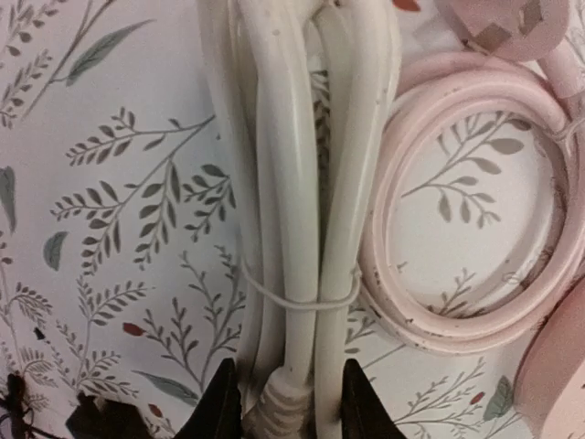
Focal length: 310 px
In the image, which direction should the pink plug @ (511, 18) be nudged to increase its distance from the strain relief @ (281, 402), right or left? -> right
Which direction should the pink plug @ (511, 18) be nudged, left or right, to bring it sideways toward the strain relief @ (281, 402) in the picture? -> left
